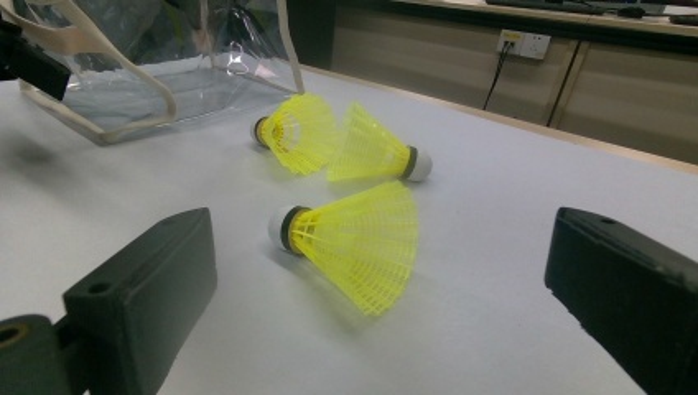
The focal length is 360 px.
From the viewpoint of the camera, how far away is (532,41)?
4.278ft

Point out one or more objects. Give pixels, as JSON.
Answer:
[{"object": "single shuttlecock", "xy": [354, 239]}, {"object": "bag", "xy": [163, 66]}]

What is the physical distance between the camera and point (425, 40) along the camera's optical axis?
5.010ft

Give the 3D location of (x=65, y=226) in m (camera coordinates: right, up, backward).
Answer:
(-0.175, -0.018, -0.219)

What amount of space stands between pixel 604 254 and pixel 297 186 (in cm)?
22.3

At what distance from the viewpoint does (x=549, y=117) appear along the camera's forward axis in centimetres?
138.9

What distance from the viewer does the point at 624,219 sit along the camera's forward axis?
10.43 inches

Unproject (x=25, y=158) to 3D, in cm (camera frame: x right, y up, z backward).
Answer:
(-26.0, 3.1, -28.5)

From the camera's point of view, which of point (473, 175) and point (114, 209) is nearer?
point (114, 209)

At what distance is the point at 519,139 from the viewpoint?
390mm

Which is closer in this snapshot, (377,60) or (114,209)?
(114,209)

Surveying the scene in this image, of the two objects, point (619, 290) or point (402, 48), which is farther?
point (402, 48)

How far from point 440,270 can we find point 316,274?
0.233 feet

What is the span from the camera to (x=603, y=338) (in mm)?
76

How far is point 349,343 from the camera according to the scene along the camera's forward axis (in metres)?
0.16

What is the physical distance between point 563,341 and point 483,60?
58.00 inches

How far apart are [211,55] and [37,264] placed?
0.998 ft

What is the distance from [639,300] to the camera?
0.07 metres
